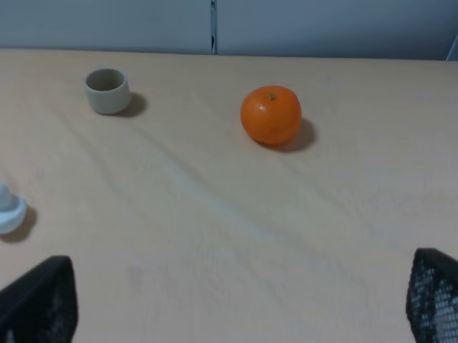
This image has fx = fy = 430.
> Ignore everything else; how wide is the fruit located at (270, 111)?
Measured across, the fruit located at (270, 111) comes to 7.3 centimetres.
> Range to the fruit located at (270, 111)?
Looking through the camera, the fruit located at (270, 111) is about 51.1 centimetres away.
